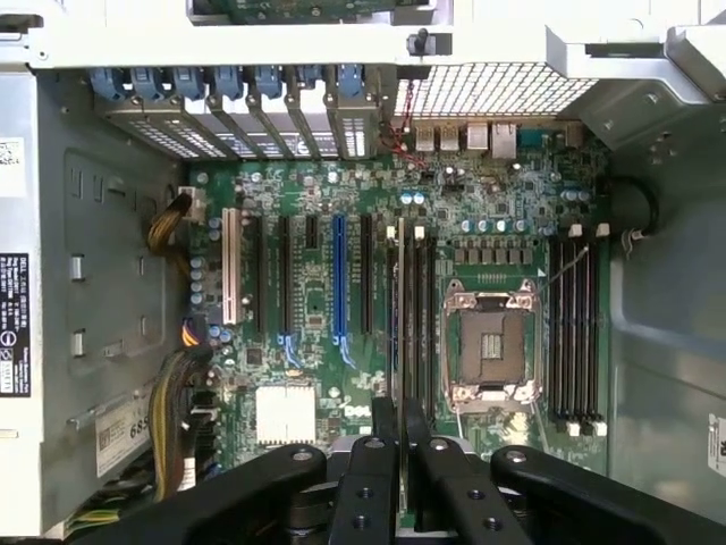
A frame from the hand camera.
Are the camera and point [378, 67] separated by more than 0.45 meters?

No

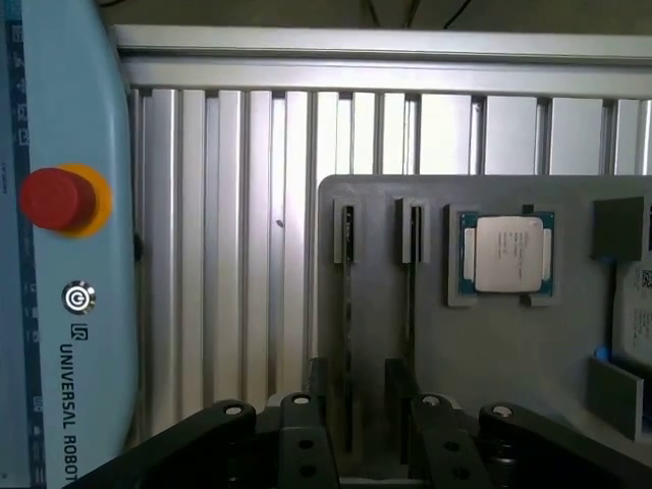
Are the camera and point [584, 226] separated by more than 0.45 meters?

No

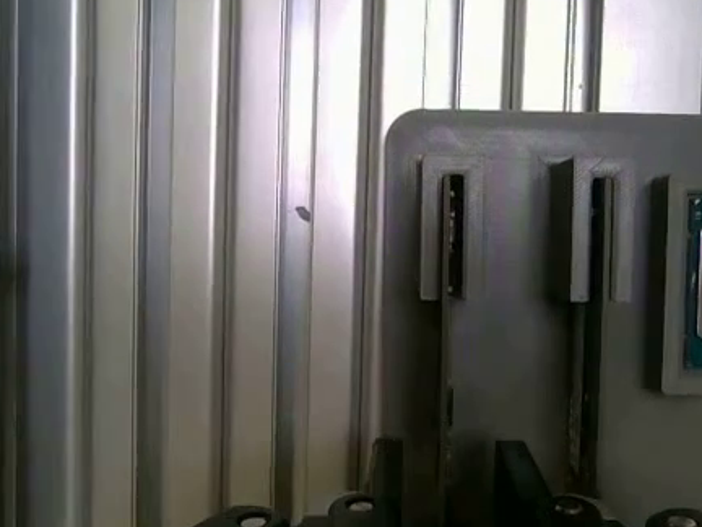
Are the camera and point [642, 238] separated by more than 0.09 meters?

Yes

